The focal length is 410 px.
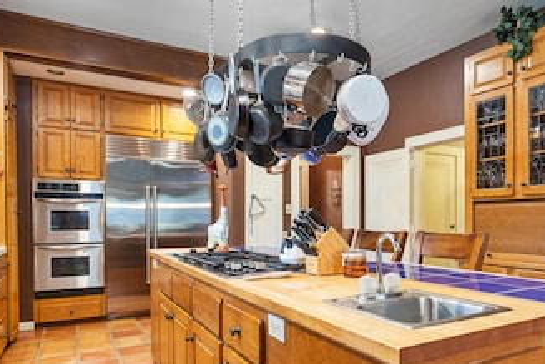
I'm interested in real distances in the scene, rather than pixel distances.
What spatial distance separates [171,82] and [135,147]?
82 centimetres

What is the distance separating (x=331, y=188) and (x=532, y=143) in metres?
3.70

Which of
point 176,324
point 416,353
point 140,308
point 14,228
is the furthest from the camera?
point 140,308

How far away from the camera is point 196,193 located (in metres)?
4.74

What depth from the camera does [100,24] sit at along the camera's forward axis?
3.76m

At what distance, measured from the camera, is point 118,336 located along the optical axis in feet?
12.4

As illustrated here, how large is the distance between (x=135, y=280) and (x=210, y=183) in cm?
134

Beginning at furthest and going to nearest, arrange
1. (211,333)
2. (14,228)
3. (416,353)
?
(14,228) → (211,333) → (416,353)

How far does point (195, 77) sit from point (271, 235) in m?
1.93

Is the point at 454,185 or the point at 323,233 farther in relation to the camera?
the point at 454,185

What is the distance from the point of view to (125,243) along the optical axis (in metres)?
4.41

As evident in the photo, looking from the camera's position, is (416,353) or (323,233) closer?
(416,353)

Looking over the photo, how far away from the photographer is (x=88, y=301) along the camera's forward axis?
423 centimetres

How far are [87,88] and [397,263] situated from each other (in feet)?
12.2

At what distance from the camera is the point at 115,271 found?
4353 mm

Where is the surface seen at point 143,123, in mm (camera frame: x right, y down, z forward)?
(-1381, -594, 4632)

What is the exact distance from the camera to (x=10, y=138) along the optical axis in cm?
394

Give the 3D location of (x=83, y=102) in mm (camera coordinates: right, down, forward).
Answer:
(-1914, -778, 4424)

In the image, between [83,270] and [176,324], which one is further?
[83,270]

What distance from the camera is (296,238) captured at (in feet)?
6.81

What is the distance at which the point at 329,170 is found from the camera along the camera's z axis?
6533mm

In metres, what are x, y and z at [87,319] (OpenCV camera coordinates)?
(-1.92, 1.47, 4.26)

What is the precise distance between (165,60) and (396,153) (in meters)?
2.67
